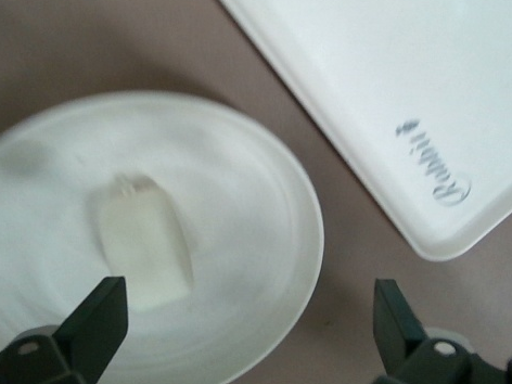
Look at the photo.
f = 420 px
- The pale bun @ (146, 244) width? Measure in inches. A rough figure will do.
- 2 in
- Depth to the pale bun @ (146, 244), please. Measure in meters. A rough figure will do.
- 0.24 m
